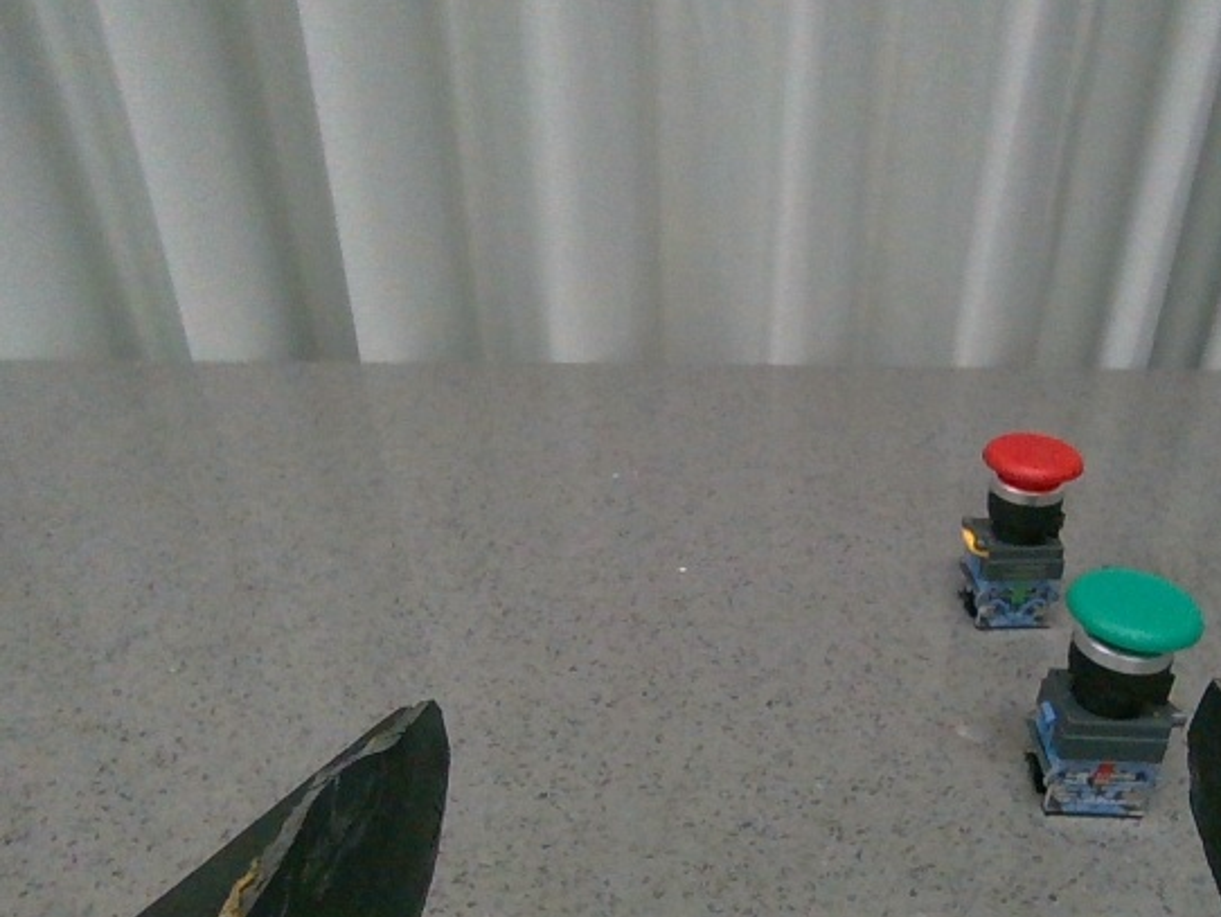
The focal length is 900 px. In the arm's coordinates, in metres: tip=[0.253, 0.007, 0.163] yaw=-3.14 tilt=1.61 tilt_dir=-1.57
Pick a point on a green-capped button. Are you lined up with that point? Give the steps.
Green-capped button: at (1138, 611)
Spot straight below the gripper: below the picture
Offset right in the picture ≈ 0.114 m
Offset up in the picture ≈ 0.140 m
Picture right, in the arm's axes = (cos(yaw), sin(yaw)) = (cos(-3.14), sin(-3.14)) = (-1.000, -0.002)
Picture up, in the arm's axes = (-sin(yaw), cos(yaw)) = (0.002, -1.000)
Move = offset right × picture right + offset up × picture up = 0.114 × (-1.000, -0.002) + 0.140 × (0.002, -1.000) = (-0.114, -0.140) m
New position = tip + move = (0.253, 0.007) + (-0.114, -0.140) = (0.139, -0.133) m
Distance to move = √((-0.114)² + (-0.140)²) = 0.181 m
Lined up (within 0.02 m)? 0.181 ≥ 0.02, so no
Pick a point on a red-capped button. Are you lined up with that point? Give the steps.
Red-capped button: at (1028, 463)
Spot straight below the gripper: below the picture
Offset right in the picture ≈ 0.110 m
Offset up in the picture ≈ 0.237 m
Picture right, in the arm's axes = (cos(yaw), sin(yaw)) = (cos(-3.14), sin(-3.14)) = (-1.000, -0.002)
Picture up, in the arm's axes = (-sin(yaw), cos(yaw)) = (0.002, -1.000)
Move = offset right × picture right + offset up × picture up = 0.110 × (-1.000, -0.002) + 0.237 × (0.002, -1.000) = (-0.110, -0.237) m
New position = tip + move = (0.253, 0.007) + (-0.110, -0.237) = (0.143, -0.230) m
Distance to move = √((-0.110)² + (-0.237)²) = 0.261 m
Lined up (within 0.02 m)? 0.261 ≥ 0.02, so no
